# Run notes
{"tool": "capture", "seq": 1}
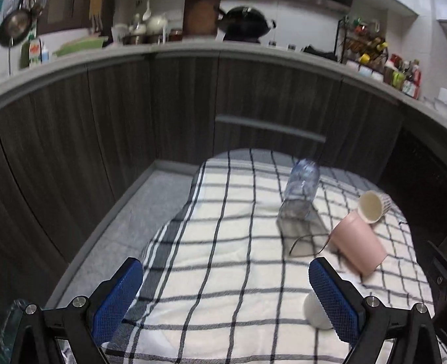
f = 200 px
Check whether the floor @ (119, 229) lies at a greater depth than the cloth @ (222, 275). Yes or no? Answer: yes
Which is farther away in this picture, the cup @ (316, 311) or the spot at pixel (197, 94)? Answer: spot at pixel (197, 94)
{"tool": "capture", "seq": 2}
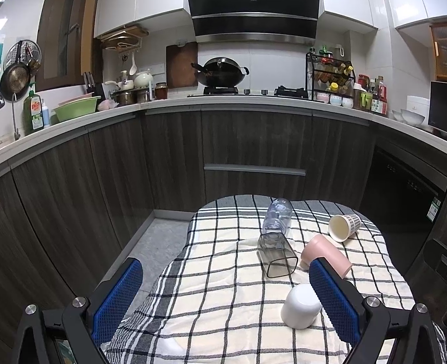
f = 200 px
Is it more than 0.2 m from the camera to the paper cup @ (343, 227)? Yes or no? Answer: yes
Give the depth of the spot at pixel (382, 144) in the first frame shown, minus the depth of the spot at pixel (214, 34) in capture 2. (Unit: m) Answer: -0.364
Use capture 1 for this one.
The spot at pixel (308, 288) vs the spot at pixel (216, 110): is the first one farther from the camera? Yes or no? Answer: no
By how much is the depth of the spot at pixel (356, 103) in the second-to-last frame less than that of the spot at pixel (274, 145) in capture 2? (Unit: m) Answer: 0.274
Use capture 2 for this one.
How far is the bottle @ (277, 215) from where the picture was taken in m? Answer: 0.493
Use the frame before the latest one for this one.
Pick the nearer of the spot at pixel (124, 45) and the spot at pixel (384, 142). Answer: spot at pixel (384, 142)
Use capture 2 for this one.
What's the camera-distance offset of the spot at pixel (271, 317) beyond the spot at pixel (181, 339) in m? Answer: 0.041
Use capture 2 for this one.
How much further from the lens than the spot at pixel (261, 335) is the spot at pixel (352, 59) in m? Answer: 0.835
